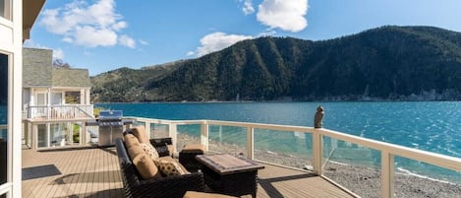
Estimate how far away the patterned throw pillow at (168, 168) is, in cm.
334.2
